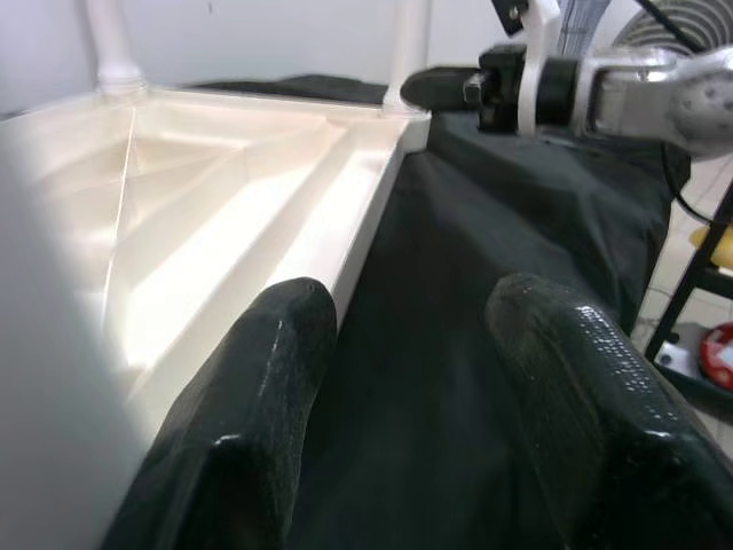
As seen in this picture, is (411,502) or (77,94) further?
(77,94)

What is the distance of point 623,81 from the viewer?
0.305m

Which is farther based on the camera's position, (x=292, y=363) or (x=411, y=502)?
(x=411, y=502)

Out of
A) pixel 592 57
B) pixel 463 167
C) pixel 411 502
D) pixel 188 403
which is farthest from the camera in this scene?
pixel 463 167

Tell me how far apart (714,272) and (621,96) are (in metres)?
0.796

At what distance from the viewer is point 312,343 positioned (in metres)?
0.081

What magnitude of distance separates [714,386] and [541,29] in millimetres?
1102

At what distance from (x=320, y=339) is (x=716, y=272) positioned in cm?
107.4

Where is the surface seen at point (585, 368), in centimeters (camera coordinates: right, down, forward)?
(3.0, 1.3, 6.4)

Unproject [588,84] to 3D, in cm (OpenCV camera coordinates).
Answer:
(14.8, -12.9, 31.5)

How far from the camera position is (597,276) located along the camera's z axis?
308mm

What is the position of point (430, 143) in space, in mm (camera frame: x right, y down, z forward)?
(61, -133, 476)

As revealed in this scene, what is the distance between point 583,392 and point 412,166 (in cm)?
37.2

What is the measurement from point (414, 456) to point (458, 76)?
0.958 feet

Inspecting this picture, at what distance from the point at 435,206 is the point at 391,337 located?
152mm

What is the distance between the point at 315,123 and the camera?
0.405 m

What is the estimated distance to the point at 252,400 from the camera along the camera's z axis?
60mm

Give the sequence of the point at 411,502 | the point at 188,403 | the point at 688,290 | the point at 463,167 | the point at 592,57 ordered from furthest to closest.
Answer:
the point at 688,290 > the point at 463,167 > the point at 592,57 > the point at 411,502 > the point at 188,403

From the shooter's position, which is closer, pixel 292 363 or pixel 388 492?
pixel 292 363

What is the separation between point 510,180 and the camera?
1.315 ft

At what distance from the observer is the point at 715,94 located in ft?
0.906

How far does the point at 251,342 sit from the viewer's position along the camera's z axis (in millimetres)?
69

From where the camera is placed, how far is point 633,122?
1.022 feet
